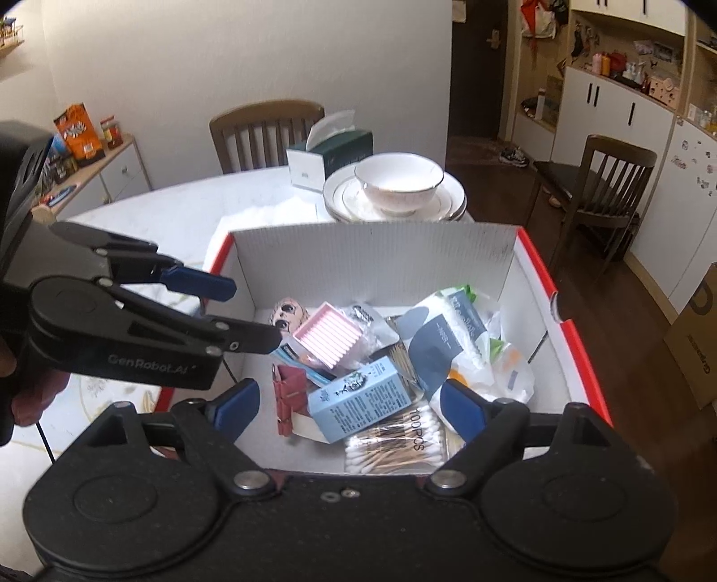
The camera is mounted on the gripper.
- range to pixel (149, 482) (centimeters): 4.8
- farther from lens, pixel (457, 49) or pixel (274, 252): pixel (457, 49)
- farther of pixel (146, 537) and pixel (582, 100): pixel (582, 100)
